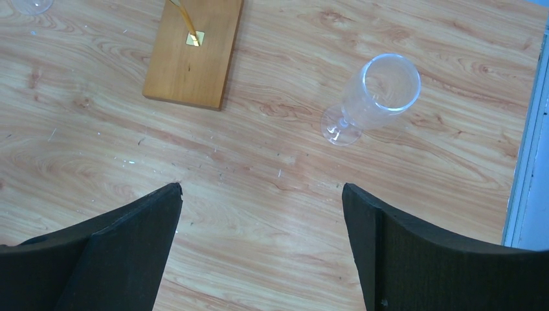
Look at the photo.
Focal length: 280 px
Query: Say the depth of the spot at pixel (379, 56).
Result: roughly 269 mm
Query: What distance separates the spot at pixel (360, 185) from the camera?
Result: roughly 431 mm
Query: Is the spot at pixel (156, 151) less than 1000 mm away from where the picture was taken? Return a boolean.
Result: true
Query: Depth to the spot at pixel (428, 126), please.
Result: roughly 449 mm
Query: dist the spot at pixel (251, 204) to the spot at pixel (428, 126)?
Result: roughly 311 mm
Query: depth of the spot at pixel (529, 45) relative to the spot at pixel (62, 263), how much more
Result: roughly 412 mm
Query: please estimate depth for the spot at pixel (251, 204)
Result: roughly 421 mm
